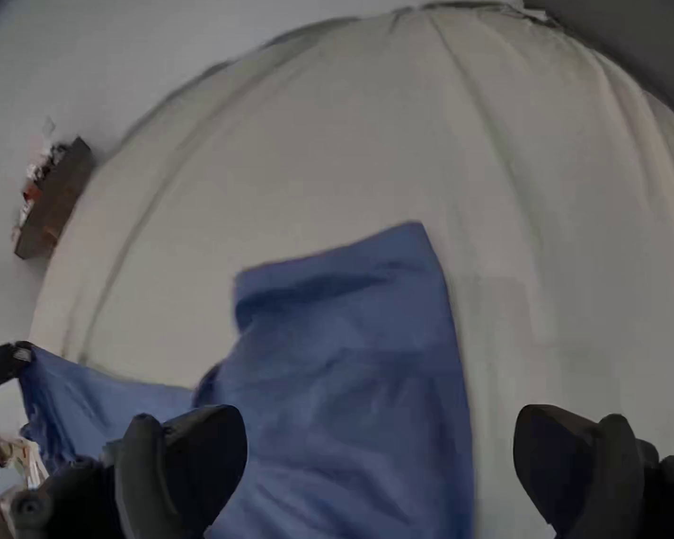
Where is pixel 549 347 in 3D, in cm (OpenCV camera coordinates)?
(11.5, 4.2, 11.1)

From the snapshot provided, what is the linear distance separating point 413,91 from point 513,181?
0.561 feet

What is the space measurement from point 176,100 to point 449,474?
37.09 inches

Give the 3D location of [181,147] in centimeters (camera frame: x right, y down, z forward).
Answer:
(-25.9, -19.8, 37.2)

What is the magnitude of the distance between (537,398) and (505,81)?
339 millimetres

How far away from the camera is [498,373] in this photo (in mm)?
116

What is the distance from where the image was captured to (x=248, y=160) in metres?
0.275

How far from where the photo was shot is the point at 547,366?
107mm

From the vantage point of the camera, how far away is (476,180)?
176mm

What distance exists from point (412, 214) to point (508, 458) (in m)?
0.163

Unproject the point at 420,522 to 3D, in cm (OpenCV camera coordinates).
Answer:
(3.7, 13.1, 9.3)

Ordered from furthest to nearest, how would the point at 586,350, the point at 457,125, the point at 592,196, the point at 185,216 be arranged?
the point at 185,216
the point at 457,125
the point at 592,196
the point at 586,350

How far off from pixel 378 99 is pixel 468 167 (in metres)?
0.149

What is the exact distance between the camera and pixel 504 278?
13.7cm

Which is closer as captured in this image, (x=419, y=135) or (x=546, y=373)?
(x=546, y=373)

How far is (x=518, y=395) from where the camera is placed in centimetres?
10.7

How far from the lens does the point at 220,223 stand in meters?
0.239

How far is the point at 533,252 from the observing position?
138mm

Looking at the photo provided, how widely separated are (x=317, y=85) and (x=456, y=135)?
0.226 metres

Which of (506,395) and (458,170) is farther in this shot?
(458,170)

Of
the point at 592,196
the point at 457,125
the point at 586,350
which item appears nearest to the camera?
the point at 586,350

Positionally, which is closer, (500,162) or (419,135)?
(500,162)

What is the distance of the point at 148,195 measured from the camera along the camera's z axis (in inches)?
13.14
